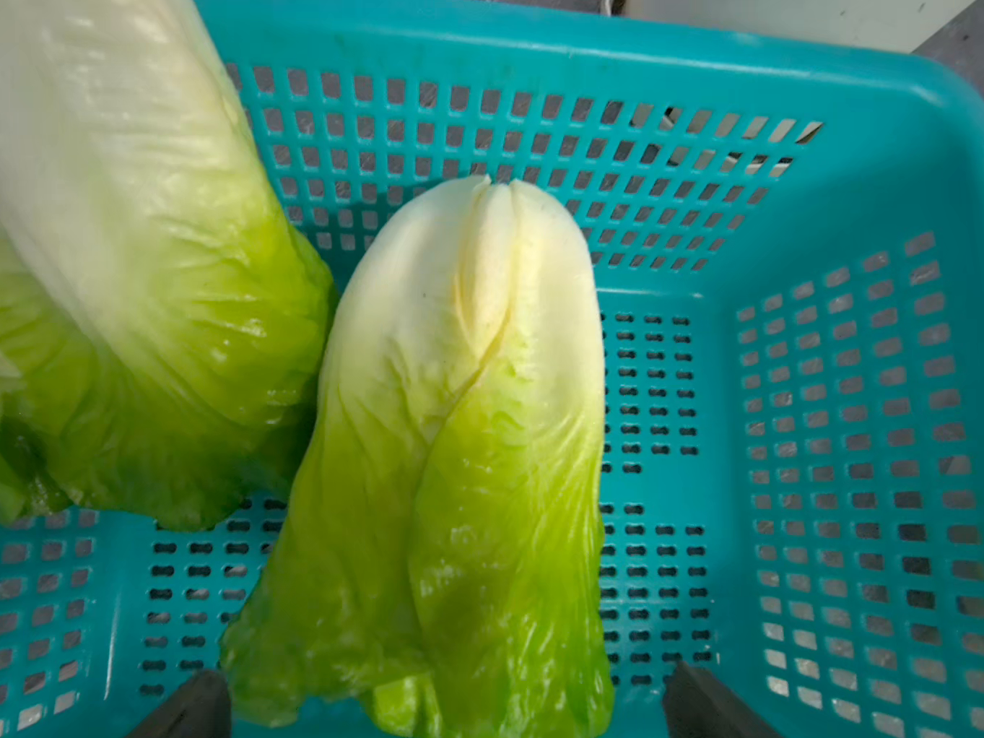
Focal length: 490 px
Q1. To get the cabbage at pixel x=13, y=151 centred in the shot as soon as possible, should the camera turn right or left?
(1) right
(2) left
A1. 2

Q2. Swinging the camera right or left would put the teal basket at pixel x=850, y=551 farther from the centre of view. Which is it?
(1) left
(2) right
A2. 1

